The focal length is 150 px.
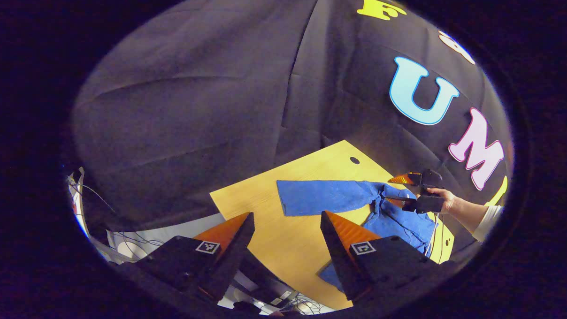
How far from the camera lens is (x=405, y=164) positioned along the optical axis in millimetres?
526

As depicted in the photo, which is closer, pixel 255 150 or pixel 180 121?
pixel 180 121

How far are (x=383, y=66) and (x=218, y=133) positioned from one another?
793 mm

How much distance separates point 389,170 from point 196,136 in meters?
0.899

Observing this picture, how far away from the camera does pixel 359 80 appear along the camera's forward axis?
53.2cm

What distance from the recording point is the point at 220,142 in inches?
24.73

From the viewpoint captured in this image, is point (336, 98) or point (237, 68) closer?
point (237, 68)

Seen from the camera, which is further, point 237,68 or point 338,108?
point 338,108

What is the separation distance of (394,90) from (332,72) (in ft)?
1.040

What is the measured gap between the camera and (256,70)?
1.677ft

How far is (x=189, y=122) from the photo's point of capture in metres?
0.487

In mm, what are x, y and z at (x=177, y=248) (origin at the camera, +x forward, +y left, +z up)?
(61, 69, -64)

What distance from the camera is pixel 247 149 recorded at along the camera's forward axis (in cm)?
74.6

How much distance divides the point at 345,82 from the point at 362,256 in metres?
0.757

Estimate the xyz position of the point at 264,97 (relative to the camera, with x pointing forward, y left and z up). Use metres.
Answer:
(0.618, 0.086, 0.314)

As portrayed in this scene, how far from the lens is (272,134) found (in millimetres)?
777

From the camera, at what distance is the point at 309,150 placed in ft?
2.983
